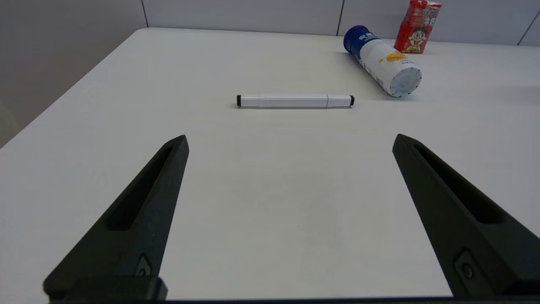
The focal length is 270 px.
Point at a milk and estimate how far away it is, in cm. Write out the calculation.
Location: (417, 26)
Edge pixels: (402, 20), (431, 31)
Apparent size = √((431 − 402)² + (31 − 20)²) = 31 px
Physical size ≈ 5.5 cm
Distance = focal length × physical size ÷ apparent size = 270 × 5.5 ÷ 31 = 47.9 cm
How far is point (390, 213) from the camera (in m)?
0.226
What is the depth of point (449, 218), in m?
0.084
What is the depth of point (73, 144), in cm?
27.2
